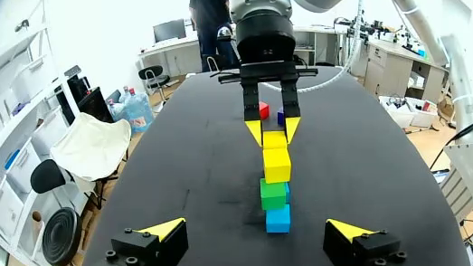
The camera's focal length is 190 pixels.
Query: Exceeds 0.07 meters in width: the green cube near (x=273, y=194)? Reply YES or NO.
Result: NO
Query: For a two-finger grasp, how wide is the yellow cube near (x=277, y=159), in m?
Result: 0.031 meters
